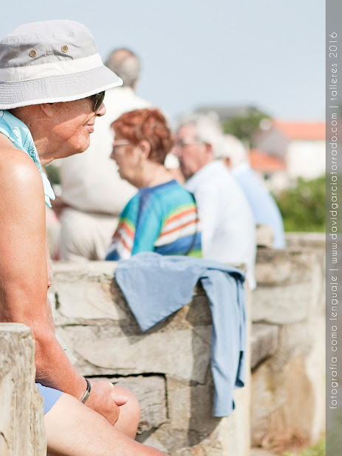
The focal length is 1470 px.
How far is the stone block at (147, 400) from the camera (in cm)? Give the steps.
Edge pixels: (92, 379), (165, 379)
Physical span ≈ 33.9 cm
Apparent span = 165 − 92 = 73 px
Distance from the camera = focal length × physical span ÷ apparent span = 1470 × 33.9 ÷ 73 = 682.6 cm
